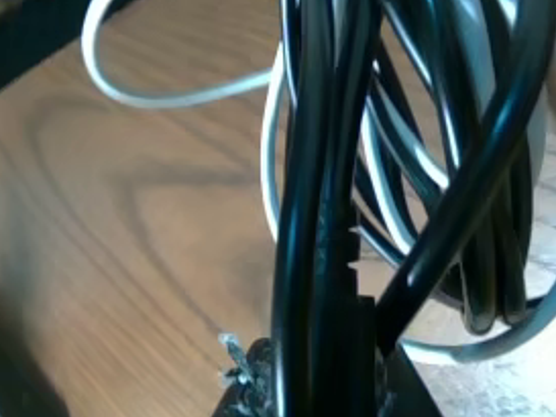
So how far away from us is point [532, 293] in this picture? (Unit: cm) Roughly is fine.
17
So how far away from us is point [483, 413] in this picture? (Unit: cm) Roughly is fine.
19
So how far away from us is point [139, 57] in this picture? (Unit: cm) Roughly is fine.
30
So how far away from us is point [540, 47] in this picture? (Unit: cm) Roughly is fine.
9
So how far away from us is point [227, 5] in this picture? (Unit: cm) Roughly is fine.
25
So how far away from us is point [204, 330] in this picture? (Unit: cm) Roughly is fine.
29
